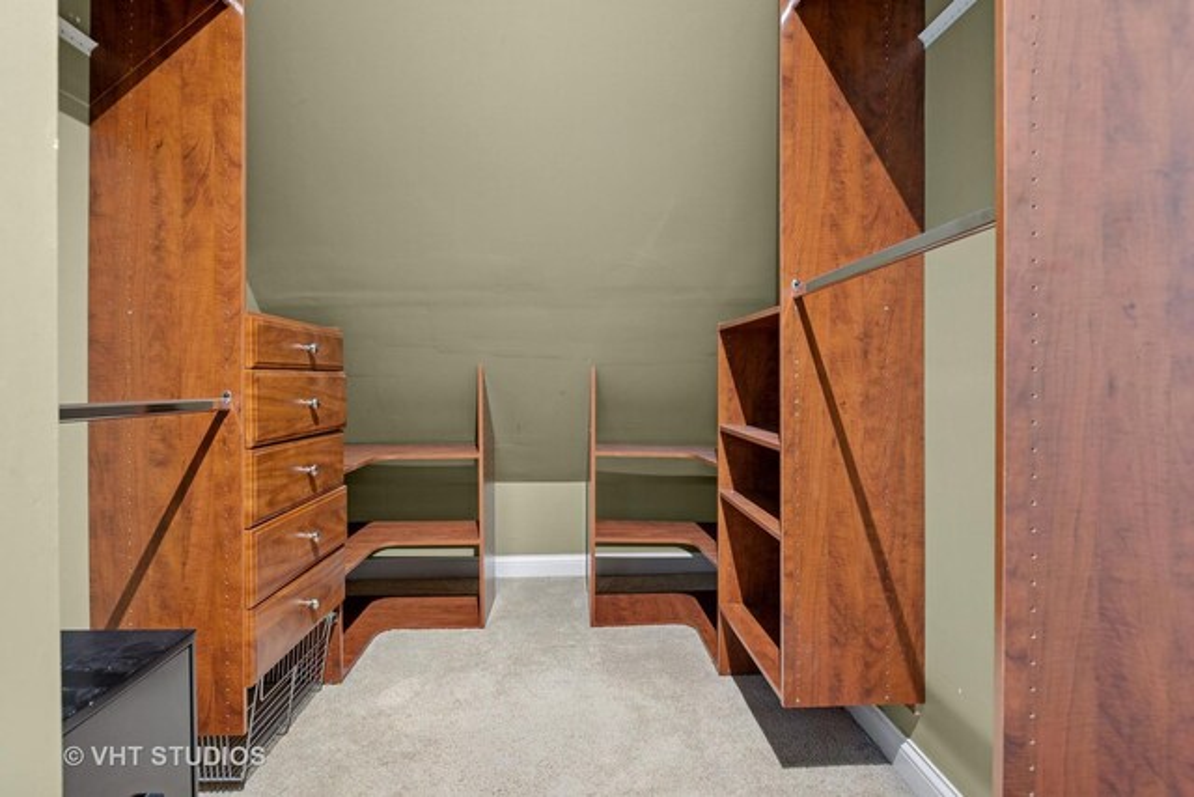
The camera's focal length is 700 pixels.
> What's farther from the viewpoint: the stack of drawers or the wooden shelving unit seen at (420, 536)?
The wooden shelving unit.
> how long is the stack of drawers
Approx. 0.86 m.
> i wonder if the wooden shelving unit seen at (420, 536) is wider than 0.39 m
True or false?
True.
